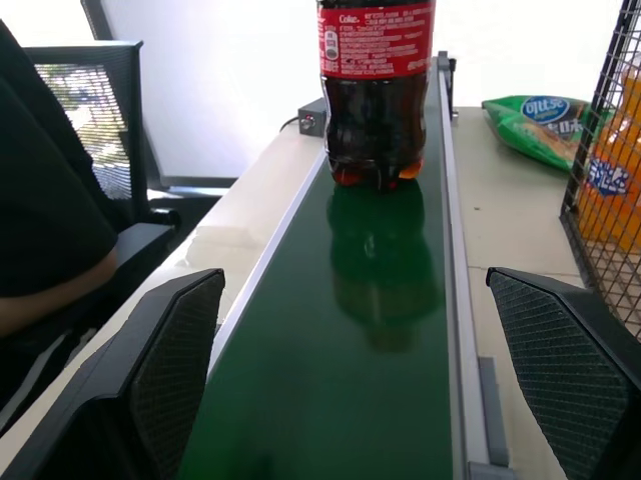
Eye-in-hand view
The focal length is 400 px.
distance camera the bottle @ x=377, y=89
Tell me briefly. -> 7.4 in or so.
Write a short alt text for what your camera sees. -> A robot gripper's view along a green conveyor belt on a table, with a bottle of cola standing on the belt.
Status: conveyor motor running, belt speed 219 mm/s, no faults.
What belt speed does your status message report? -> 219 mm/s
Work out how far the spot at pixel x=131, y=95 is from the camera's viewpoint. Tell me briefly. -> About 25.8 in from the camera.
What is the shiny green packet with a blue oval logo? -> It looks like a bag of snacks, such as chips.
Camera-to-spot at pixel x=126, y=140 range? Tell me briefly. -> The depth is 27.3 in.
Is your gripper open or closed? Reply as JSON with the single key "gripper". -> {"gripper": "open"}
